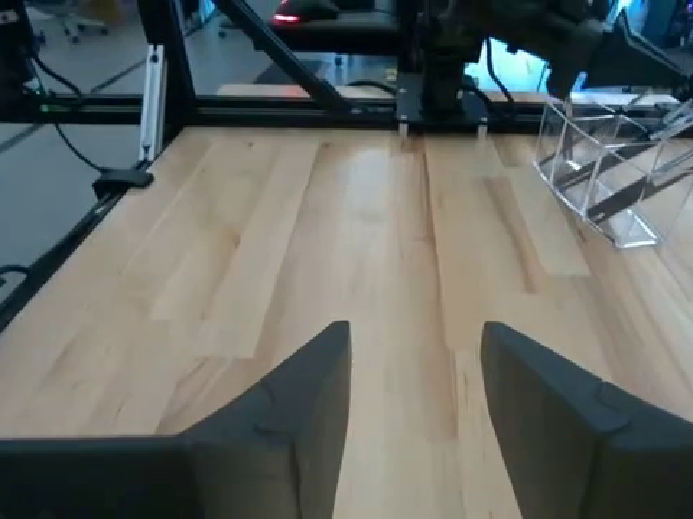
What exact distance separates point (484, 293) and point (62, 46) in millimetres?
4710

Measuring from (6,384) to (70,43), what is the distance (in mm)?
4681

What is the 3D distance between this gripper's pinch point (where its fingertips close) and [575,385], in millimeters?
41

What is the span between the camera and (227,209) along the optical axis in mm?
497

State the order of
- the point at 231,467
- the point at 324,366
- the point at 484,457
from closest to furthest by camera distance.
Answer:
the point at 231,467 < the point at 324,366 < the point at 484,457

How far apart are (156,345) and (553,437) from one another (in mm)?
330

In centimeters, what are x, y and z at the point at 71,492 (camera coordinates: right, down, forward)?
(-2.1, 1.8, 3.7)

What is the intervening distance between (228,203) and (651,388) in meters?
0.415

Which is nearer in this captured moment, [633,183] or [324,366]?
[324,366]

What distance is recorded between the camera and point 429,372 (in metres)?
0.322

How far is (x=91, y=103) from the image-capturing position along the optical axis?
2.290 ft

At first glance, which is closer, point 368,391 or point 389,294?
point 368,391

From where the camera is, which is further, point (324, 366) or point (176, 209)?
point (176, 209)

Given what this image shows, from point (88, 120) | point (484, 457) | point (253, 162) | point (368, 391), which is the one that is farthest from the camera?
point (88, 120)

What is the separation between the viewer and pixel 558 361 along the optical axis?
0.082m

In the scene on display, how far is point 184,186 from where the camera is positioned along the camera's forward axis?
0.538 metres

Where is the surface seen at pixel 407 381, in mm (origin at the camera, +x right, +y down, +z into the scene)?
(42, 83, 318)

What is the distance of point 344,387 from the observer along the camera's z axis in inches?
3.59

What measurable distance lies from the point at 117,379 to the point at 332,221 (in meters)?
0.238

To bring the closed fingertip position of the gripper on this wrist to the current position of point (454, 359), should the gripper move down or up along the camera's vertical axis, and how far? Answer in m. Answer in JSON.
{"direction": "down", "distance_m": 0.053}

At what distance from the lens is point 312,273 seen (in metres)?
0.412

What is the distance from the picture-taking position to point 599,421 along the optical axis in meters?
0.061

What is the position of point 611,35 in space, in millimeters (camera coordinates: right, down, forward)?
(220, -186, 373)

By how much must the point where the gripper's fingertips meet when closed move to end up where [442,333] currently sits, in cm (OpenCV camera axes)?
(5.5, 3.7, 24.2)

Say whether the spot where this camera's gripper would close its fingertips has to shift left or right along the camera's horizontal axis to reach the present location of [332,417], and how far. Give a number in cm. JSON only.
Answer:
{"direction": "left", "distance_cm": 2.0}

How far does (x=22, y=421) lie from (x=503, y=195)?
46.2cm

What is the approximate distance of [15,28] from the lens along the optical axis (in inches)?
25.00
